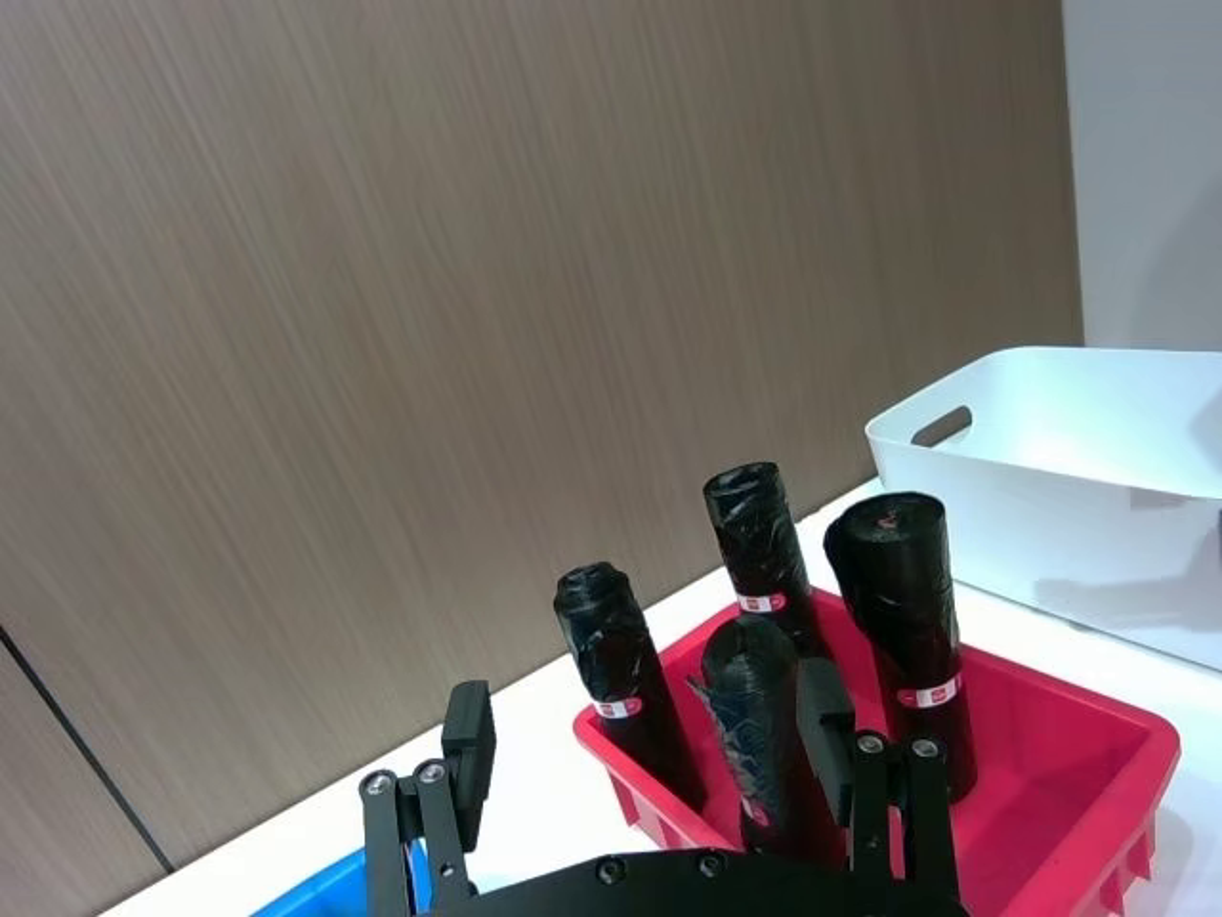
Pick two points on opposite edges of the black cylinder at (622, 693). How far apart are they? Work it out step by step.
Actual span ≈ 3.7 cm
Endpoints: (597, 704), (662, 678)
Span in pixels = √((662 - 597)² + (704 - 678)²) = 70 px
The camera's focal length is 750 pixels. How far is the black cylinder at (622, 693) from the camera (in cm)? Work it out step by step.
Distance = focal length × actual span / span in pixels = 750 × 3.7 / 70 = 39.6 cm
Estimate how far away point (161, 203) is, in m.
0.45
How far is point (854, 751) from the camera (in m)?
0.16
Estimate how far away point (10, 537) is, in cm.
44.0
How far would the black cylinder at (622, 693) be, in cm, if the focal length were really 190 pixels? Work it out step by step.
Distance = focal length × actual span / span in pixels = 190 × 3.7 / 70 = 10.0 cm
